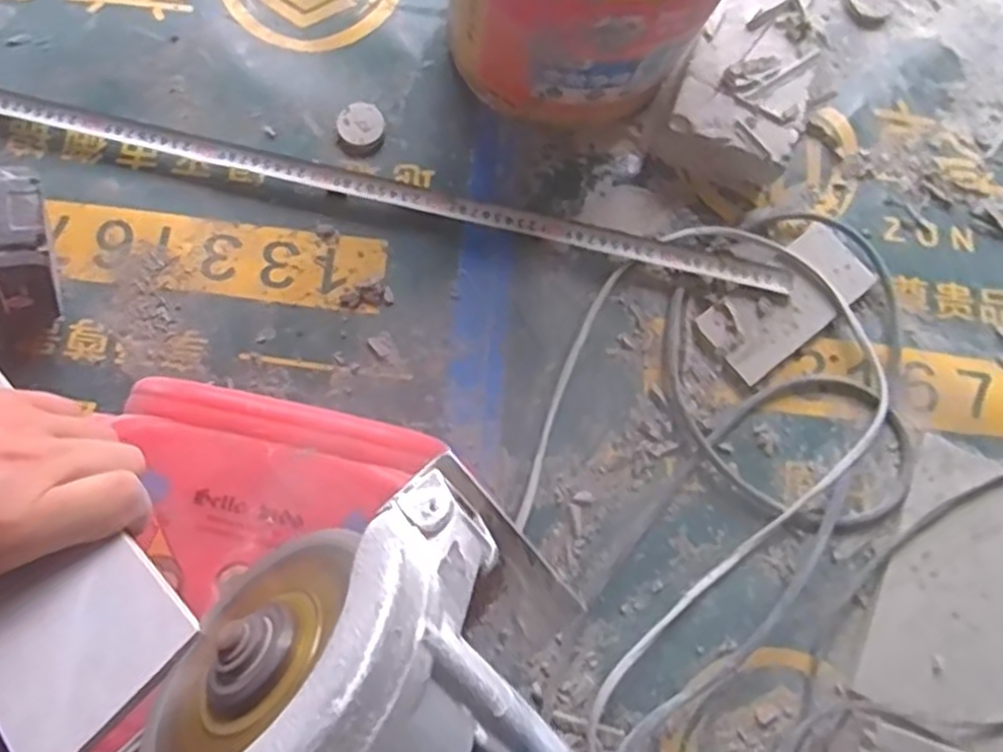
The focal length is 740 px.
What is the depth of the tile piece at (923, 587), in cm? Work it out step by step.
Endpoints: (927, 437), (927, 726)
Physical size ≈ 21.4 cm
Size in the image = 726 - 437 = 289 px
Distance = focal length · physical size / size in the image = 740 · 21.4 / 289 = 54.8 cm
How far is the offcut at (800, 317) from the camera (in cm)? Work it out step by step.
Endpoints: (720, 356), (850, 248)
Physical size ≈ 13.8 cm
Size in the image = √((850 - 720)² + (356 - 248)²) = 169 px
Distance = focal length · physical size / size in the image = 740 · 13.8 / 169 = 60.4 cm
